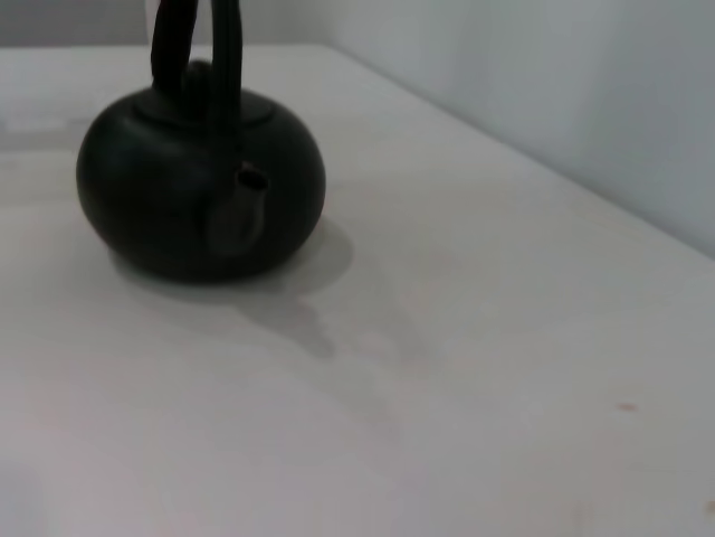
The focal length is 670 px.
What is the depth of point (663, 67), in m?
0.450
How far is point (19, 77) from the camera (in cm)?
63.4
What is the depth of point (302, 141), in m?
0.357
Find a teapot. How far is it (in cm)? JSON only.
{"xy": [201, 179], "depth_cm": 31.5}
